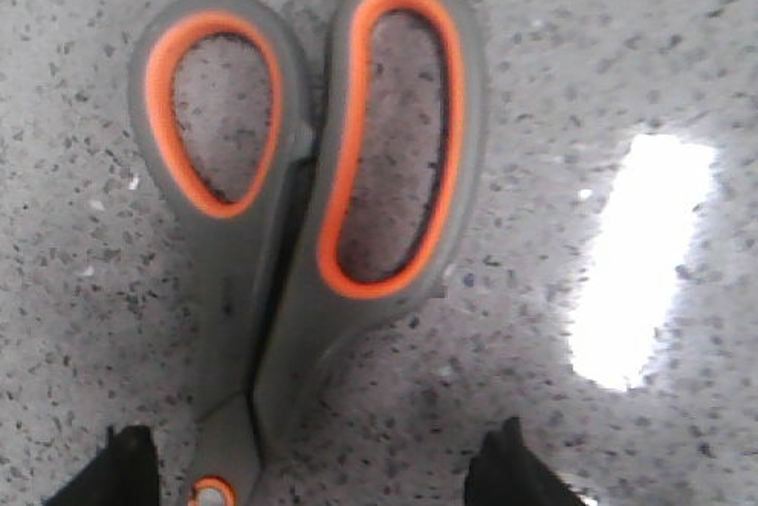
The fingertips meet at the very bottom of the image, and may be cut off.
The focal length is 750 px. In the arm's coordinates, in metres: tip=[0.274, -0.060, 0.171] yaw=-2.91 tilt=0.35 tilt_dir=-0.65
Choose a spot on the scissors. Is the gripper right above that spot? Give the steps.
Scissors: pixel (277, 323)
Going straight down, the gripper lands at: (363, 397)
Offset right in the picture ~ -0.017 m
Offset up in the picture ~ 0.017 m
Picture right, in the arm's axes = (cos(yaw), sin(yaw)) = (cos(-2.91), sin(-2.91)) = (-0.973, -0.230)
Picture up, in the arm's axes = (-sin(yaw), cos(yaw)) = (0.230, -0.973)
Move = offset right * picture right + offset up * picture up = -0.017 * (-0.973, -0.230) + 0.017 * (0.230, -0.973) = (0.020, -0.013) m
Target = tip + move = (0.274, -0.060) + (0.020, -0.013) = (0.294, -0.073) m
Distance to move = sqrt(0.020**2 + (-0.013)**2) = 0.024 m
Lined up (within 0.02 m)? 0.024 >= 0.02, so no
